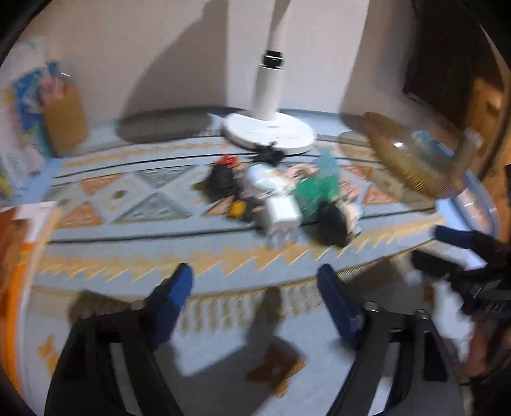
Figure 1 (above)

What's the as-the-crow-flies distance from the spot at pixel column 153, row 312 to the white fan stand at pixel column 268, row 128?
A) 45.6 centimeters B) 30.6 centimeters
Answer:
B
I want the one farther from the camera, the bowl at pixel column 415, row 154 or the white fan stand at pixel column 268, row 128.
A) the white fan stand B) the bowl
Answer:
B
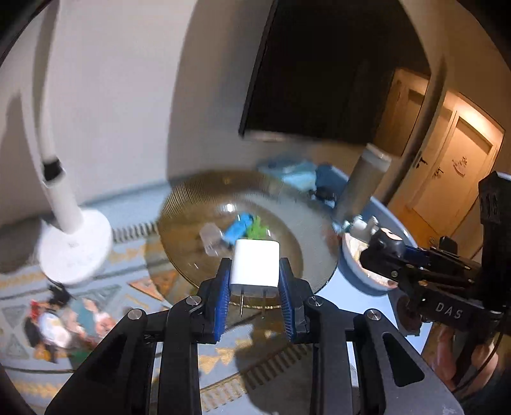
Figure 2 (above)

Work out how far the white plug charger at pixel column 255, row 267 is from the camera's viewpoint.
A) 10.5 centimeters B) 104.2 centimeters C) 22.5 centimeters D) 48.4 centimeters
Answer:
A
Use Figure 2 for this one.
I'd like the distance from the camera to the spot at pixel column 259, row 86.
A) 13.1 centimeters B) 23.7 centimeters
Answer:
B
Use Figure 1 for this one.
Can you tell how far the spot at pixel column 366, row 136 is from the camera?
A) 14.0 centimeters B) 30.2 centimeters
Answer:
B
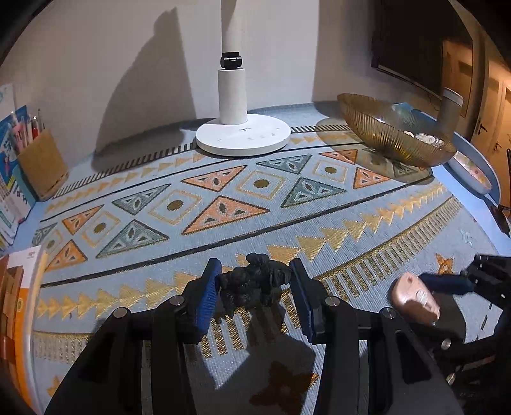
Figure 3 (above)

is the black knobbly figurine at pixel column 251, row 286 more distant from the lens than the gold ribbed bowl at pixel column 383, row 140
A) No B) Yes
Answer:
A
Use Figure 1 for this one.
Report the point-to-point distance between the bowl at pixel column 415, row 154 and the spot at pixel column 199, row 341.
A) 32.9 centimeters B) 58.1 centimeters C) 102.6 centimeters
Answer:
B
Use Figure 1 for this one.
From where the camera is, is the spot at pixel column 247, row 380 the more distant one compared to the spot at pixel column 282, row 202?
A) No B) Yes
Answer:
A
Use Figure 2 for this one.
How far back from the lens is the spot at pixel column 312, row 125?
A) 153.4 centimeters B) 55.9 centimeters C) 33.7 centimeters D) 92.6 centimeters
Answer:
C
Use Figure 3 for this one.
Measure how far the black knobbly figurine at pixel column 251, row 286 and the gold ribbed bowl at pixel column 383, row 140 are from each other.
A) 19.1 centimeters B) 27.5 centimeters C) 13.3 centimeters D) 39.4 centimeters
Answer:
B
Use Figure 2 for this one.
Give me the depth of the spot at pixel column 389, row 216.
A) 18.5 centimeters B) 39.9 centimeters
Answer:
B
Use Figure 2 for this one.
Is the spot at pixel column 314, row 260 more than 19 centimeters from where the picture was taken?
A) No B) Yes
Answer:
B
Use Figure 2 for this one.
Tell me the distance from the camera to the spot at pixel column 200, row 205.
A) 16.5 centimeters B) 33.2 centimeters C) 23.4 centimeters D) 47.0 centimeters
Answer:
B
